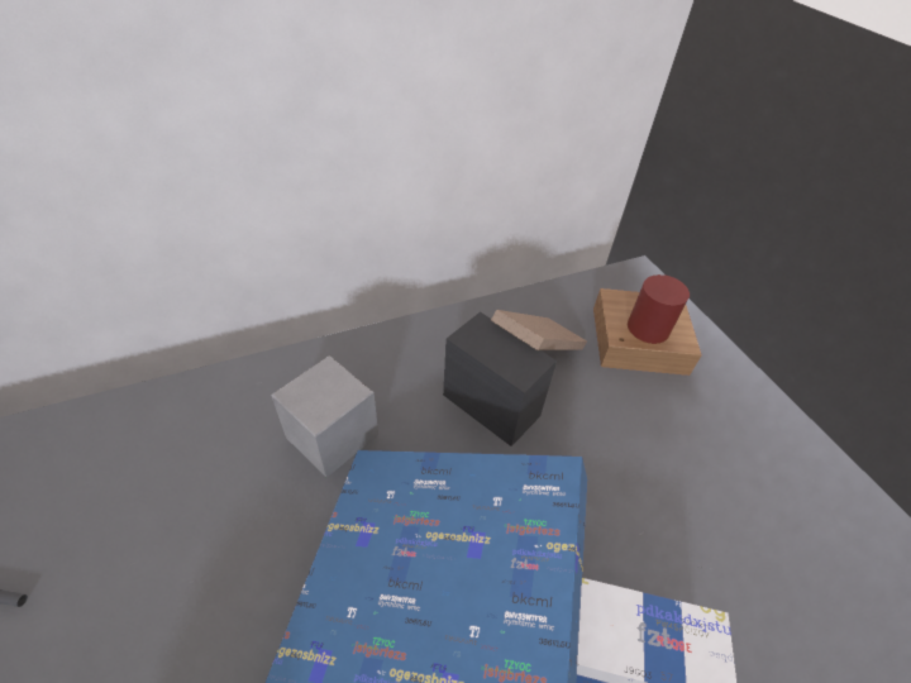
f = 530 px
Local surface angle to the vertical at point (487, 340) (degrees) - 90 deg
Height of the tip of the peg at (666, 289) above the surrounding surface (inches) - 1.7 inches
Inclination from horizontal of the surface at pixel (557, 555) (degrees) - 20 deg
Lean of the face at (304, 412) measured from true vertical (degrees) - 89 deg
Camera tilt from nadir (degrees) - 42 deg
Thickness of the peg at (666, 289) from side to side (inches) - 1.4 inches
